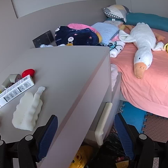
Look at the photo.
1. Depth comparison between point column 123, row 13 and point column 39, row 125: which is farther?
point column 123, row 13
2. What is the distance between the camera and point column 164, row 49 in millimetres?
792 mm
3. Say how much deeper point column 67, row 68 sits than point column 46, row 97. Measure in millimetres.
71 mm
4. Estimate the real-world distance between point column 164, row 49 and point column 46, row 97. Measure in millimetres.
1098 mm
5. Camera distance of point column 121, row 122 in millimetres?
93 mm
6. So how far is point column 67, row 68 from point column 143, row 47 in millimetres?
671 mm
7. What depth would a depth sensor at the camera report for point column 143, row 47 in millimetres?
697 mm
